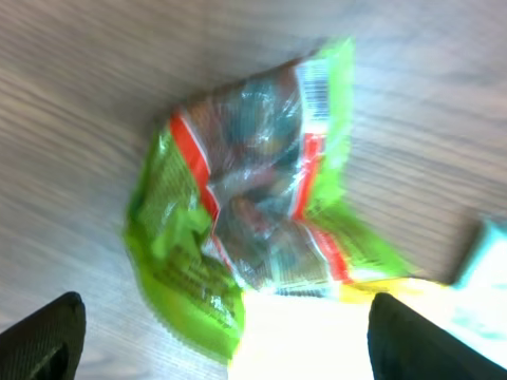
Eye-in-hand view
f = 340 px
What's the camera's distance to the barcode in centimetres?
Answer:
17.4 centimetres.
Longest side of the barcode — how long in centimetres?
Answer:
3.7 centimetres.
